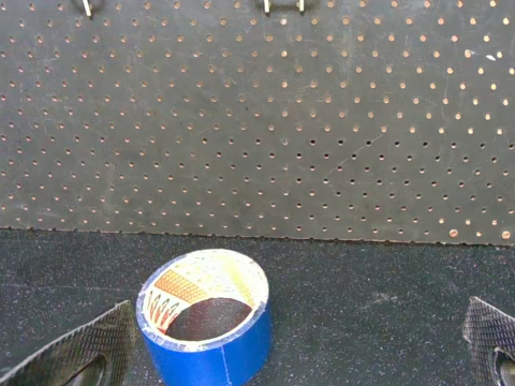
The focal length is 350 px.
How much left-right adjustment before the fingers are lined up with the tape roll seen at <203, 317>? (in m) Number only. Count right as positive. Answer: -0.081
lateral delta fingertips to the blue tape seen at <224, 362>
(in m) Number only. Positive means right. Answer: -0.048
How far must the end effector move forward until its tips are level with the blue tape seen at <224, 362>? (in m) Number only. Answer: 0.067
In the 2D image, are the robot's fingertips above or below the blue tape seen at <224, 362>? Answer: above
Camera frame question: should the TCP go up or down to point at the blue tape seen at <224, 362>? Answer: down
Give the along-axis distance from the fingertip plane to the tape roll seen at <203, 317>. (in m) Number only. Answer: 0.128
